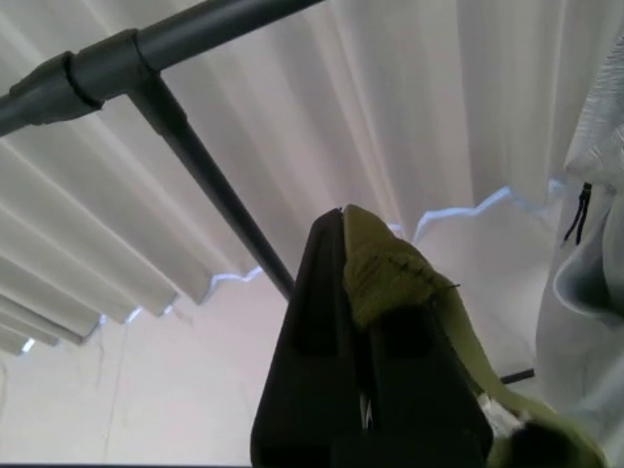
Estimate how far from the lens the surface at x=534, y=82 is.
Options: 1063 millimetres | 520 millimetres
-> 1063 millimetres
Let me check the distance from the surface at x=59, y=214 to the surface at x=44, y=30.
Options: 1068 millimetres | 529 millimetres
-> 529 millimetres
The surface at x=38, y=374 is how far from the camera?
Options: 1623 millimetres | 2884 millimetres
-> 1623 millimetres
